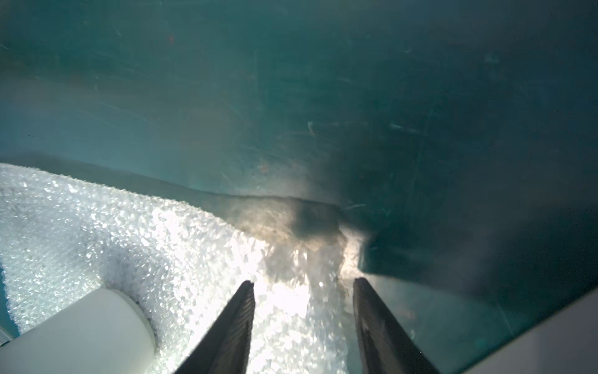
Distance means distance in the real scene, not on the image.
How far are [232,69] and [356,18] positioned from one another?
0.057 metres

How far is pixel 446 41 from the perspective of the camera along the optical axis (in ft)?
0.230

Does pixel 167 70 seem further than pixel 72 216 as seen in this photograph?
No

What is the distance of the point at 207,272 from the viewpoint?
141mm

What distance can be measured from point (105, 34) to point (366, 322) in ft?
0.630

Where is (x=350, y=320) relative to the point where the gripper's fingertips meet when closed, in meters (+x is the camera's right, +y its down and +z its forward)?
(0.028, 0.017, 0.015)

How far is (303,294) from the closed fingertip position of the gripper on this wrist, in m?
0.024

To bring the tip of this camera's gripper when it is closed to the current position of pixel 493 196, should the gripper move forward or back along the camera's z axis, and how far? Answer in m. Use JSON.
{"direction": "back", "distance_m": 0.019}

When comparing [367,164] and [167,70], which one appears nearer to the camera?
[367,164]

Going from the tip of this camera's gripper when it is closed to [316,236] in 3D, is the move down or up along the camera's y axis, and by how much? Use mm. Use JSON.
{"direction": "up", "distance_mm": 26}

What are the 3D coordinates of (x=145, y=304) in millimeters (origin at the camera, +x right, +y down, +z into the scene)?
(-129, 97, 178)

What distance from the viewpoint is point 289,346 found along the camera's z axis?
0.429ft

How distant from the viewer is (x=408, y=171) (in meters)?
0.084

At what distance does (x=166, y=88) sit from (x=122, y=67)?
34 mm

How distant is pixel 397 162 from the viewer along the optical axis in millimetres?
84

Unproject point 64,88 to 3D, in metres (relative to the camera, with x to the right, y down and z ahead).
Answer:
(-0.161, -0.061, 0.144)

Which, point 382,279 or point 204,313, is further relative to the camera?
point 204,313

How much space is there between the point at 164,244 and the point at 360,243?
13.6cm

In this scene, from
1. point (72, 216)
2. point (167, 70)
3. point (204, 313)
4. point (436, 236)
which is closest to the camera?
point (436, 236)

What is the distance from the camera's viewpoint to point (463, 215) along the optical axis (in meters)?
0.081

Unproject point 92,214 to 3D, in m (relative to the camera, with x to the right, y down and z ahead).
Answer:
(-0.169, 0.025, 0.173)

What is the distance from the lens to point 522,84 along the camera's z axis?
0.066m

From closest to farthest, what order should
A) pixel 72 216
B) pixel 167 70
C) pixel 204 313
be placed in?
pixel 167 70 < pixel 204 313 < pixel 72 216

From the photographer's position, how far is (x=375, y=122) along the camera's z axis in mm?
83

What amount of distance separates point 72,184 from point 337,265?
8.65 inches

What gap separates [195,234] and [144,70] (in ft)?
0.307

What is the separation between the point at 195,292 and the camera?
0.151m
